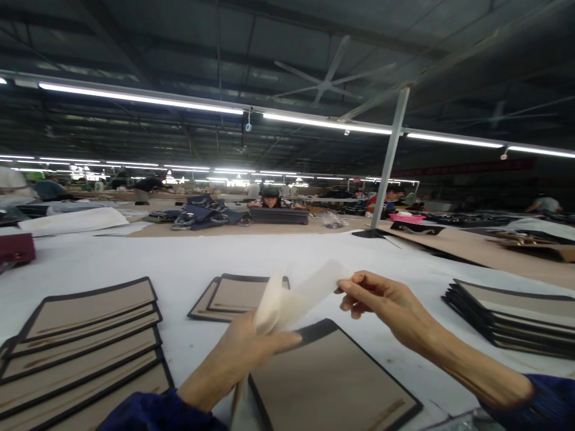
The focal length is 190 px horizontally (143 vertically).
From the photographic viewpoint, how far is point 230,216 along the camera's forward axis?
4.221 feet

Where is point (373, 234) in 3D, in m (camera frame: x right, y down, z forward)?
(0.494, 0.147, 1.150)

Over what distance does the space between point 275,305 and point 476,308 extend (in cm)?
45.1

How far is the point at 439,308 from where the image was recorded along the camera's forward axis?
0.476m

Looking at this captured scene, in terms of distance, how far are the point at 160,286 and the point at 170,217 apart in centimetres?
104.6

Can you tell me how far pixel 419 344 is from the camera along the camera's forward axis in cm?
19.7

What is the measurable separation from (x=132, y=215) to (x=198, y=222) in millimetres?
496

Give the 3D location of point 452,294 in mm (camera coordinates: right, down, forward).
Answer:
(401, 260, 501)

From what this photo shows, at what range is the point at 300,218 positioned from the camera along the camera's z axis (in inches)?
59.32

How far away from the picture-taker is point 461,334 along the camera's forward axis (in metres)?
0.389

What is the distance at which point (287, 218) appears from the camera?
1.482 metres

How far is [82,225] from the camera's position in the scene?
2.883ft

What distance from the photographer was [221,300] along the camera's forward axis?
1.290 ft

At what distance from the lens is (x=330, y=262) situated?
0.283 metres

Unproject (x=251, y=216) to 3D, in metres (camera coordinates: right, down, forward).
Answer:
(-0.284, 0.011, 1.425)
